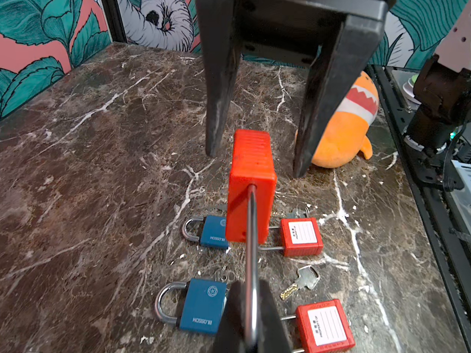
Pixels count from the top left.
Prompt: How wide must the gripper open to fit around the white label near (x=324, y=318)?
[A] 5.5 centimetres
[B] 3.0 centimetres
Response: B

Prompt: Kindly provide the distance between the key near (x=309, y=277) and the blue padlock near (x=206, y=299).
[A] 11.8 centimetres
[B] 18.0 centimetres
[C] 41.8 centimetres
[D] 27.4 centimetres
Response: A

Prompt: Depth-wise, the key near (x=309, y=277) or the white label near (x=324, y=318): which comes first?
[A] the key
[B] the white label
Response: B

